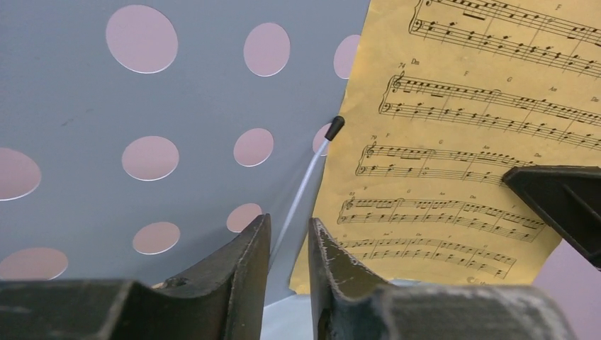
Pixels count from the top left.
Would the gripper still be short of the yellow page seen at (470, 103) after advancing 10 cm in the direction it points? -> No.
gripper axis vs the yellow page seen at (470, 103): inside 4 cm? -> No.
